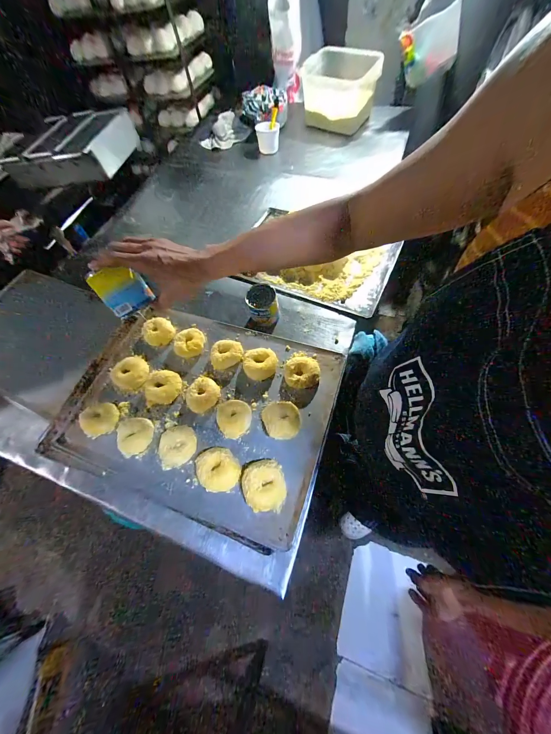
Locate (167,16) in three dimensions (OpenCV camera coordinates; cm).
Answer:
(-45.8, -149.2, 108.9)

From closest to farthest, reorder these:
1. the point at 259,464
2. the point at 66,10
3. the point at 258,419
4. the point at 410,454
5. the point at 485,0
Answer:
1. the point at 410,454
2. the point at 259,464
3. the point at 258,419
4. the point at 485,0
5. the point at 66,10

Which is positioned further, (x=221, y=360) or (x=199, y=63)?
(x=199, y=63)

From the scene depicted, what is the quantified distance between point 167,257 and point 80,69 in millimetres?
1719

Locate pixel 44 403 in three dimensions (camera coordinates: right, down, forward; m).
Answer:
(-0.550, 0.086, 0.611)

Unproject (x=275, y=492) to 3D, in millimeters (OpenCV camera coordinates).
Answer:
(0, 184, 375)

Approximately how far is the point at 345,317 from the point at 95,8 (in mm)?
1811

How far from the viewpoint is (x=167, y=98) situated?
4.185ft

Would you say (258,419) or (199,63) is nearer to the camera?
(258,419)

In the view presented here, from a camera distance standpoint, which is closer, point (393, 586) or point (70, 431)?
point (70, 431)

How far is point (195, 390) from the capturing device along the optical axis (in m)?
0.463

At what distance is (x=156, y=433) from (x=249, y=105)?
1.314 meters

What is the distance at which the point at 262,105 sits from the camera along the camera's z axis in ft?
3.415

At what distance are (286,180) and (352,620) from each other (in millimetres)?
1834

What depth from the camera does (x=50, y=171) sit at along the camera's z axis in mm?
837

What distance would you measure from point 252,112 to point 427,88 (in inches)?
26.44

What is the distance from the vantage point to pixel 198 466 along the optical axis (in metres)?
0.401

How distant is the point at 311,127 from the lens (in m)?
1.087

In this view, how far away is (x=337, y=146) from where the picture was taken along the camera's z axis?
1.047m

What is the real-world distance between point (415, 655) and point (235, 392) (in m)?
1.415

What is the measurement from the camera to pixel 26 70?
4.093ft

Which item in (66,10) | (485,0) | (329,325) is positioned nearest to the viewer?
(329,325)

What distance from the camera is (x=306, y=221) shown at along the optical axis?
1.193 ft
